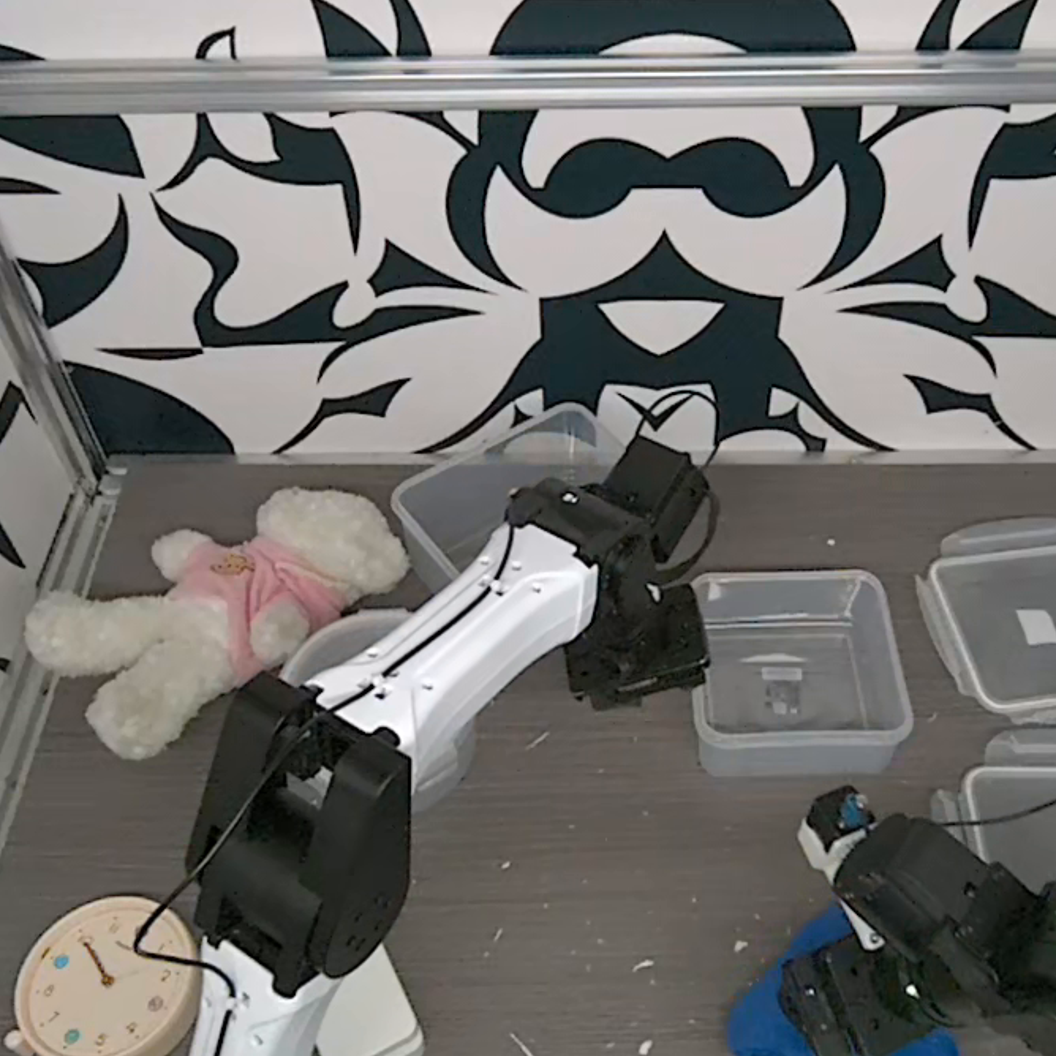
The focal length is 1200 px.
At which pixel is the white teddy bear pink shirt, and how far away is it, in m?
(226, 612), 0.994 m
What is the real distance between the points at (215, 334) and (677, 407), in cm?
45.7
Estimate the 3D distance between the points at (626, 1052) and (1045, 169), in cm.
80.4
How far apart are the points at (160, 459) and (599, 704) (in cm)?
64.1
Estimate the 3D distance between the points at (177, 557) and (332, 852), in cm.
61.1
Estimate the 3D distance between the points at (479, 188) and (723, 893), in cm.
62.7
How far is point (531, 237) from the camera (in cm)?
107.1
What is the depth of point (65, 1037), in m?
0.835
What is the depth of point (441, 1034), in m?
0.865
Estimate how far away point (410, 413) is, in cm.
122.1
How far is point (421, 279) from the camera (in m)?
1.110
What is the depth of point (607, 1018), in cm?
87.4
